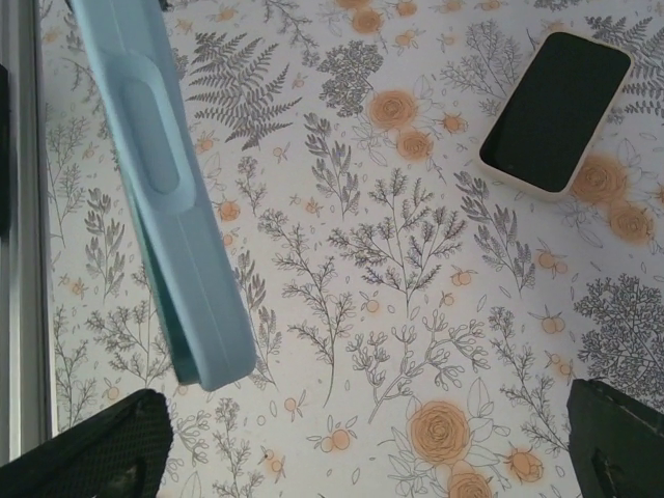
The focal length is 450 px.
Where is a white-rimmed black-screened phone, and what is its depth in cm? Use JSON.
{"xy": [554, 112], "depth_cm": 34.9}
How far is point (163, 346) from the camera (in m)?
0.337
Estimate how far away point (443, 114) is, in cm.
37.6
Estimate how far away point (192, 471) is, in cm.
30.3
